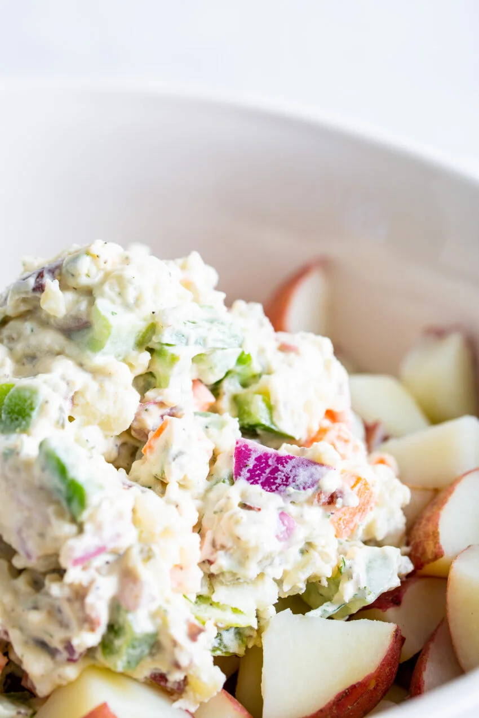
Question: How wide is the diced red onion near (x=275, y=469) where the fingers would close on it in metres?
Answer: 0.007

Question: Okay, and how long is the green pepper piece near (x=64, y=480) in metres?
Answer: 0.012

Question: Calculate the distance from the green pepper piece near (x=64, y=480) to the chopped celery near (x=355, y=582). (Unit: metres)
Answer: 0.053

